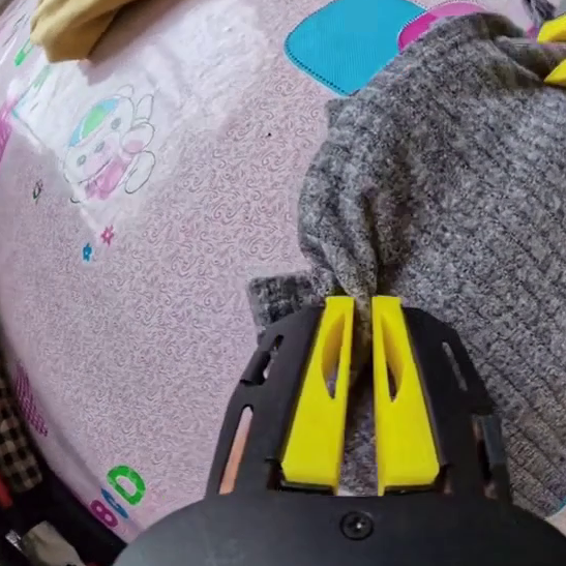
Measured from the camera, the spot at (494, 178) is 13.6 cm away.
Looking through the camera, the spot at (174, 477) is about 19.5 cm away.
The camera is separated from the spot at (374, 149) by 14.0 cm.
Ranking the spot at (536, 315) and the spot at (137, 179) by depth, the farther comes out as the spot at (137, 179).
The image puts the spot at (535, 141) at a depth of 12.7 cm.
The vector from the spot at (371, 141) to the spot at (494, 178) has a length of 7.8 cm.
